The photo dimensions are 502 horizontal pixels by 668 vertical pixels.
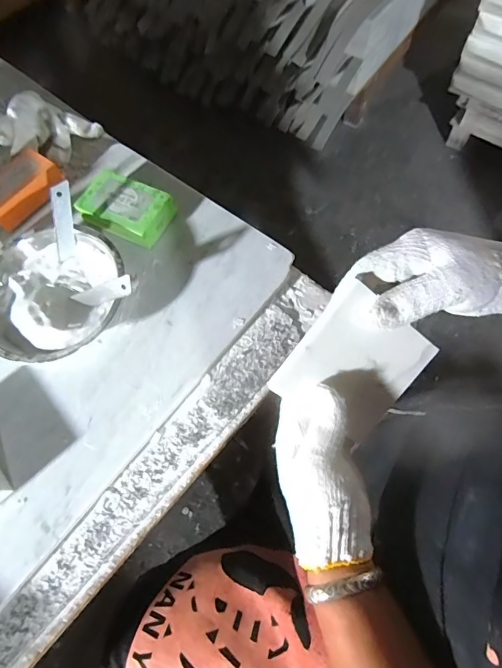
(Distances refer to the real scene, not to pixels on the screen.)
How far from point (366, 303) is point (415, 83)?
183.1cm

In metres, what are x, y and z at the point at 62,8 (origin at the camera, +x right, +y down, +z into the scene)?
(-0.924, -1.597, 1.992)

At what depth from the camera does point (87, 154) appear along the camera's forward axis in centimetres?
54.2

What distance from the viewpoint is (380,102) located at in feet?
5.392

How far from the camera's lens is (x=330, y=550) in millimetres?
285

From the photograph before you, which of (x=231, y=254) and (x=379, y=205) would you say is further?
(x=379, y=205)

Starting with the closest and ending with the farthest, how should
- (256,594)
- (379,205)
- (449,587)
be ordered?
(449,587)
(256,594)
(379,205)

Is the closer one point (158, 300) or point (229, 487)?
point (158, 300)

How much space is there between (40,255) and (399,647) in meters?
0.462

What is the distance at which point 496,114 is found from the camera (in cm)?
134.1

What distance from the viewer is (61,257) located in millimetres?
435

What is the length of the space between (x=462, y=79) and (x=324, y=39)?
1.593ft

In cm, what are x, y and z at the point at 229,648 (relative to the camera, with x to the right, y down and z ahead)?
(-2.1, 30.3, 39.2)

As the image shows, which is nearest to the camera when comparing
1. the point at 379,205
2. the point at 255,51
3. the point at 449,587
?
the point at 449,587

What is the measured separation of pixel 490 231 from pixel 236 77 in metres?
1.074

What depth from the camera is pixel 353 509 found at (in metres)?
0.293

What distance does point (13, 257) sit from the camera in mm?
419

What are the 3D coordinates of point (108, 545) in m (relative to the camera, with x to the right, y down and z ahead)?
(-0.126, 0.188, 0.362)

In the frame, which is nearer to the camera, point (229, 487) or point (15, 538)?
point (15, 538)

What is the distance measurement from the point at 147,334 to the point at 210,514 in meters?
0.841

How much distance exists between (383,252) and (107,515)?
326 mm

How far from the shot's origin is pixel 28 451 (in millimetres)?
383

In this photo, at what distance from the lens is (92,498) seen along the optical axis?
370mm
